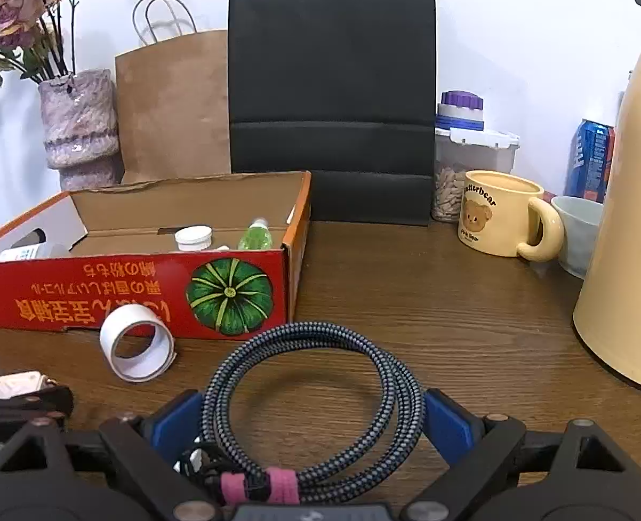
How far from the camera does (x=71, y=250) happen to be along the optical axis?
0.430m

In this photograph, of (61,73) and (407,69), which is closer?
(407,69)

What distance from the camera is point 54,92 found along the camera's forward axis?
0.451 m

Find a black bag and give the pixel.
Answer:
(333, 91)

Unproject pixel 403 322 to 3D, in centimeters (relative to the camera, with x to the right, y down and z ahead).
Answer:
(6.2, 4.6, 28.7)

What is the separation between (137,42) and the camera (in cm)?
53.0

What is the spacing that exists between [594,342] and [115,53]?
74.6 centimetres

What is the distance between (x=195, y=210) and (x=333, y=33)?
0.267 m

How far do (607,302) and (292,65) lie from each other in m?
0.404

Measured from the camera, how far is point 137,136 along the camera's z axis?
540 millimetres

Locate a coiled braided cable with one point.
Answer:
[312, 397]

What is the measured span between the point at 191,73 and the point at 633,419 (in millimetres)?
609

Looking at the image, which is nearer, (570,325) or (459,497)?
(459,497)

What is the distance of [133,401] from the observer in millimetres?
209

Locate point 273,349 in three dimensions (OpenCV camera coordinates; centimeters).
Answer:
(-1.9, 3.6, 15.8)

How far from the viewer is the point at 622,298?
0.701 feet

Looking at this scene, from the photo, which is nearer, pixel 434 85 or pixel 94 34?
pixel 434 85

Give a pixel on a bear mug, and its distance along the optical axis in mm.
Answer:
[499,218], 384 mm

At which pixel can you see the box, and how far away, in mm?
(45, 294), 252 mm

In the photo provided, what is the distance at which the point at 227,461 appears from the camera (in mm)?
110

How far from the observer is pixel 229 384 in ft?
0.460
